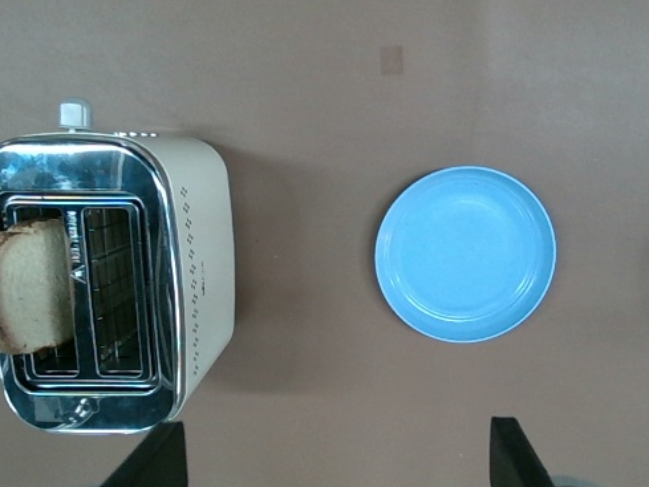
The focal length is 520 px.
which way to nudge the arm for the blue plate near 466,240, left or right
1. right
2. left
1. right
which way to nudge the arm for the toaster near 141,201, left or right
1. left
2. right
1. left
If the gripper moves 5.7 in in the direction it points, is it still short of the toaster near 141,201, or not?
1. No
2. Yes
2. Yes
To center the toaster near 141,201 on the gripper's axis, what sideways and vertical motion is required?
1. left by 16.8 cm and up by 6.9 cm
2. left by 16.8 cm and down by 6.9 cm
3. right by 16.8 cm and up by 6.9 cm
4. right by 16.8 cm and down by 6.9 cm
1. left by 16.8 cm and up by 6.9 cm
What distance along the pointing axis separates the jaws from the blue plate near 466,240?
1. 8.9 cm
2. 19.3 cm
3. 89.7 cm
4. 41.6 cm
4. 41.6 cm
